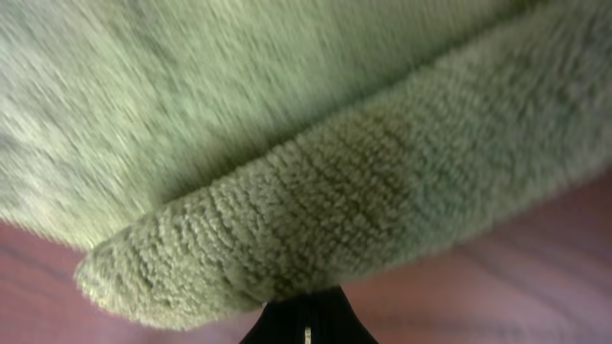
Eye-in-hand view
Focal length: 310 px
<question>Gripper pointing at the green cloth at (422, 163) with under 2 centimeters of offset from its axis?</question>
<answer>No.</answer>
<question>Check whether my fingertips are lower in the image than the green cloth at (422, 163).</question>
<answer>Yes.</answer>
